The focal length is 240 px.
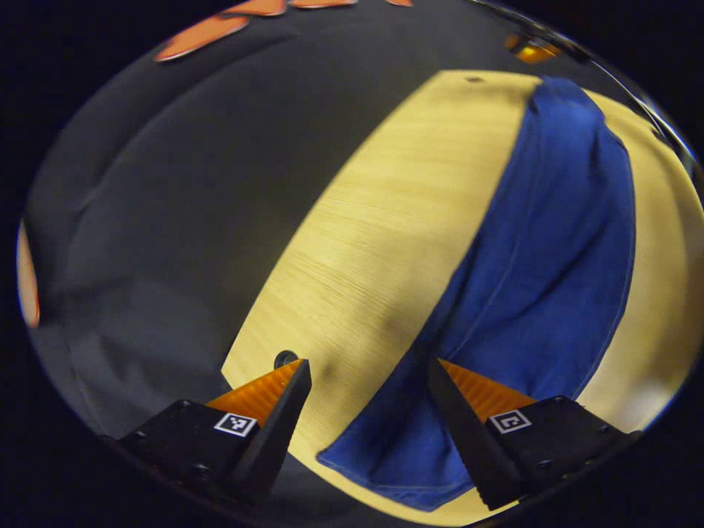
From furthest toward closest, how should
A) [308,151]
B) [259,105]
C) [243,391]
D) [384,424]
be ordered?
[308,151] > [259,105] > [384,424] > [243,391]

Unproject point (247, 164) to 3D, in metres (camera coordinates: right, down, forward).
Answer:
(-0.130, -0.138, 0.244)

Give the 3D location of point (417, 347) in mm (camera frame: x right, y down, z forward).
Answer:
(56, 83, 186)

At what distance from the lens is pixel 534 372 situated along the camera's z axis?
0.394 ft

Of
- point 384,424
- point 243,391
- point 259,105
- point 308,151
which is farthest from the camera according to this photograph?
point 308,151

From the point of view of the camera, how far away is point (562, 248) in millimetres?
143

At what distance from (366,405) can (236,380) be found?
0.207 meters

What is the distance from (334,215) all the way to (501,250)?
207 mm

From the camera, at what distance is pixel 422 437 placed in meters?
0.141

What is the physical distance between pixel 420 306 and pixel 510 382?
10.9 cm

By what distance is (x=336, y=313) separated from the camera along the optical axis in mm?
236

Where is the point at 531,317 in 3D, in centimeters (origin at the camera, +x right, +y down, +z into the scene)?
(14.2, 4.8, 14.2)

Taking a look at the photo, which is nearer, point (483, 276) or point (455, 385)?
point (455, 385)

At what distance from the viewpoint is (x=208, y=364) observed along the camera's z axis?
0.280 metres

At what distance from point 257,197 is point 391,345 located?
249mm

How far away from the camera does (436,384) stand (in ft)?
0.392

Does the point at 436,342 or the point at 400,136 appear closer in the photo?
the point at 436,342

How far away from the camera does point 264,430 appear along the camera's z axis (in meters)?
0.066

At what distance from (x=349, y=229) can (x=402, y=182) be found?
0.093m

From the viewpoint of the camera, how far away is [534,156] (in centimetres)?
18.6

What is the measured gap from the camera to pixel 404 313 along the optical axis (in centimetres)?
20.1

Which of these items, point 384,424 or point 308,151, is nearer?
point 384,424

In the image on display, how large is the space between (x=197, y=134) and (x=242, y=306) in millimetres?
261
